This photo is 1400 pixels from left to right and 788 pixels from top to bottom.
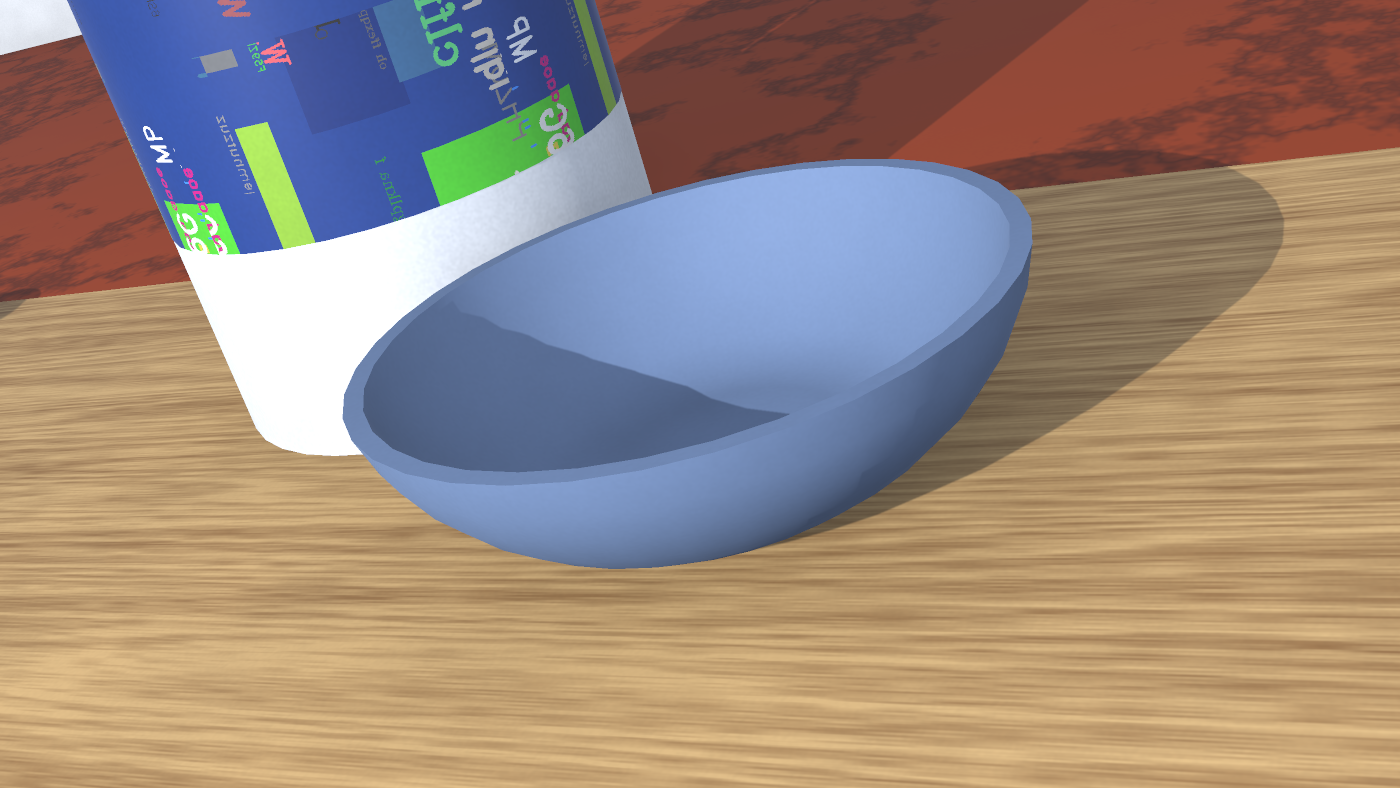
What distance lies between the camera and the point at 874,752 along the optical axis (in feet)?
0.576

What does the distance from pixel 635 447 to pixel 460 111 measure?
0.207ft

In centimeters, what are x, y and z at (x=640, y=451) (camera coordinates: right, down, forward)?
(-0.9, 0.9, 24.7)

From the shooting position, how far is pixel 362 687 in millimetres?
216

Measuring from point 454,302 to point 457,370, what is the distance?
0.012 meters

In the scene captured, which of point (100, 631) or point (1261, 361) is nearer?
point (1261, 361)

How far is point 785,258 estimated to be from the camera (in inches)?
10.55

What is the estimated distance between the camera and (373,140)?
0.258 meters

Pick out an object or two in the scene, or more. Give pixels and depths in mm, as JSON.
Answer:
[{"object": "bowl", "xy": [699, 362], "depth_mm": 266}]

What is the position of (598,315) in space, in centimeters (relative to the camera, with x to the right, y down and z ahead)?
(-1.7, -1.3, 27.0)

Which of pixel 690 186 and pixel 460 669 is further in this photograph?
pixel 690 186

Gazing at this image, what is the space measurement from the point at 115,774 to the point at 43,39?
0.831 metres

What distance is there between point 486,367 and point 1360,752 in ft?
0.483

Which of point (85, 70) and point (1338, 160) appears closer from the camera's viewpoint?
point (1338, 160)

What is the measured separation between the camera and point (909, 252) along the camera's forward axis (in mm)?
253

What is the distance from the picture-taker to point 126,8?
25.5 cm

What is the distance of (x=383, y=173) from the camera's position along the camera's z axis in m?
0.260

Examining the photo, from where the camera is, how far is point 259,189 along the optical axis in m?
0.262
